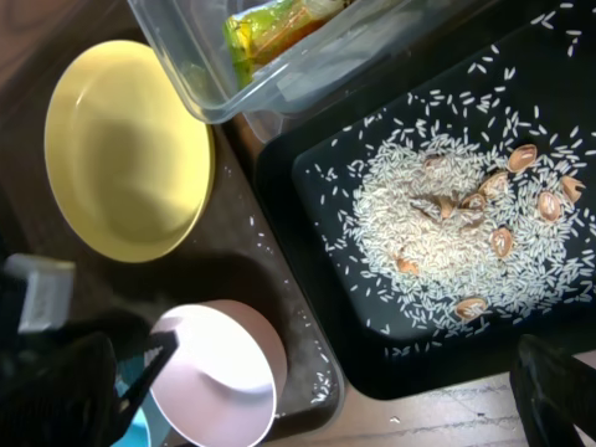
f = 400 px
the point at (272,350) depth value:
287mm
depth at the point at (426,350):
280mm
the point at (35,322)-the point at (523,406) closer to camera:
The point at (523,406)
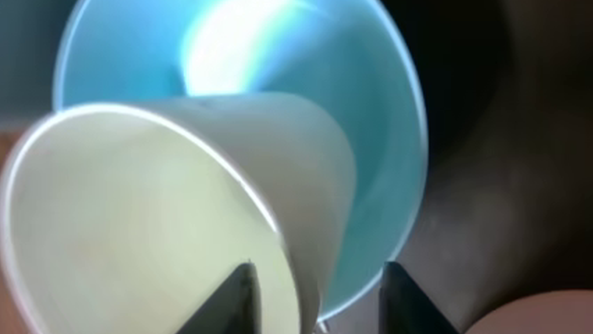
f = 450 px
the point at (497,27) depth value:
136mm
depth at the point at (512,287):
156mm
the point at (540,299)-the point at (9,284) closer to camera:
The point at (540,299)
